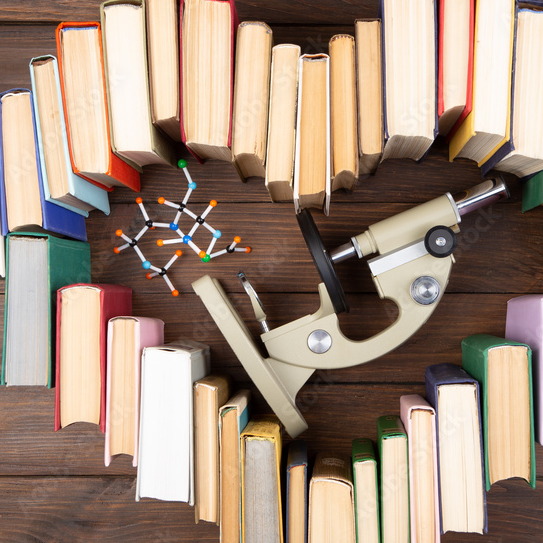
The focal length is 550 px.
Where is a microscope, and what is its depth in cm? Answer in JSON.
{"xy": [319, 334], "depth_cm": 46.6}
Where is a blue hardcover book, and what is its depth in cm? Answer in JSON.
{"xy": [454, 444], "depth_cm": 44.9}
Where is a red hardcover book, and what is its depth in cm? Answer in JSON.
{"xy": [91, 113], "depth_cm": 44.3}
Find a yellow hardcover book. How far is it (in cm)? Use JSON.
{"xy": [488, 74], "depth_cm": 41.7}
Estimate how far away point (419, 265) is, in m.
0.453
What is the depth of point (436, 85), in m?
0.423
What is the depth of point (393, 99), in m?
0.425
